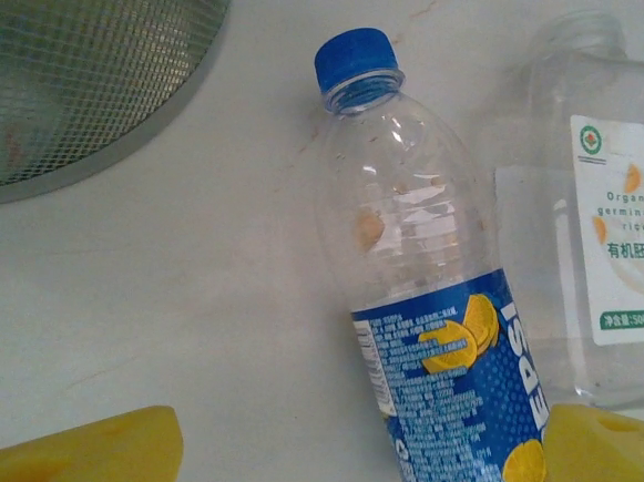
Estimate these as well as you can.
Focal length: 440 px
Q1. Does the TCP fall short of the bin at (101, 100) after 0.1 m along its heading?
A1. no

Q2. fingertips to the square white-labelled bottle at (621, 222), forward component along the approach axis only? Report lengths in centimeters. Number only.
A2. 8.7

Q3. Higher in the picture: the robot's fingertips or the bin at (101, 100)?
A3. the bin at (101, 100)

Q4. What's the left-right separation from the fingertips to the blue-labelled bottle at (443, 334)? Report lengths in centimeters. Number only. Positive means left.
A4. -2.5

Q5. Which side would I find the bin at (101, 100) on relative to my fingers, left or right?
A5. left

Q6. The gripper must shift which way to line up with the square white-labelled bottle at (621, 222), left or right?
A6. right

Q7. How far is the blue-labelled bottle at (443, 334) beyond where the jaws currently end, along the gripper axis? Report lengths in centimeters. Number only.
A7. 4.2

